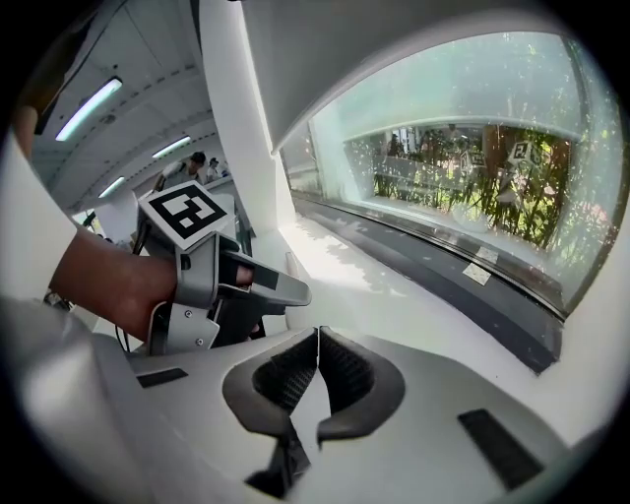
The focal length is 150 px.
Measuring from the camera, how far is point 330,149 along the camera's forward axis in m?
0.648

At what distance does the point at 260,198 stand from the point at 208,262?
1.854 feet

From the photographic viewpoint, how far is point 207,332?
96 millimetres

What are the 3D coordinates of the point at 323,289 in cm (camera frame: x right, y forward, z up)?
(1.6, 29.6, -7.5)

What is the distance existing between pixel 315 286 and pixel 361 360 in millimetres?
248

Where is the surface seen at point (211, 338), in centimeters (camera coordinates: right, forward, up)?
(-8.6, 9.9, -7.0)

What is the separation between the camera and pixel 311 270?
35.9cm

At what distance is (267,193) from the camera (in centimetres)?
58.9

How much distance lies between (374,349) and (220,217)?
0.155m

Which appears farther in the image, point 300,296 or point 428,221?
point 428,221

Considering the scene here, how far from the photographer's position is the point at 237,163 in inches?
19.35

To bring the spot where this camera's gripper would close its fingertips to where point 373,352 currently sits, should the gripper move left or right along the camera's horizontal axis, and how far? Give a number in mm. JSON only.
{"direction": "right", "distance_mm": 37}

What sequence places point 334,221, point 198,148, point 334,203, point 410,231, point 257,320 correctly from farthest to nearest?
point 198,148 > point 334,203 > point 334,221 > point 410,231 > point 257,320

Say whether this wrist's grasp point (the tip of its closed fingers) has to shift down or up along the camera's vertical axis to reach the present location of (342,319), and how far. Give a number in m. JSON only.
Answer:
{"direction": "down", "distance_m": 0.056}

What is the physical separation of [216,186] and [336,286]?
1648 millimetres

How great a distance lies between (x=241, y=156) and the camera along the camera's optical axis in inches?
19.04

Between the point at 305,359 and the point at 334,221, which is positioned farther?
the point at 334,221

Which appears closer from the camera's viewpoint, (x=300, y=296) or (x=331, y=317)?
(x=300, y=296)

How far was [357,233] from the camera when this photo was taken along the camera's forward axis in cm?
37.6

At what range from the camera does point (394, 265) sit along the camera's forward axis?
0.290m

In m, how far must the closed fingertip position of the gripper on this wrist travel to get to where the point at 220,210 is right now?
0.128

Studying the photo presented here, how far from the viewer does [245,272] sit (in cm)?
13.7

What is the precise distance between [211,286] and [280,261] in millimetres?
331

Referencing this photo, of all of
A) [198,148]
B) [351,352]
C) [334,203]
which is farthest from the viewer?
[198,148]

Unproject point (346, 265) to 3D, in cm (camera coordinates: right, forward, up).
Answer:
(7.3, 34.8, -2.9)

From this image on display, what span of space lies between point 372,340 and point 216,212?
6.32 inches

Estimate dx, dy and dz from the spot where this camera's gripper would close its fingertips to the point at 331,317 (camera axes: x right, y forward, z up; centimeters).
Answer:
(3.4, 13.3, -5.6)
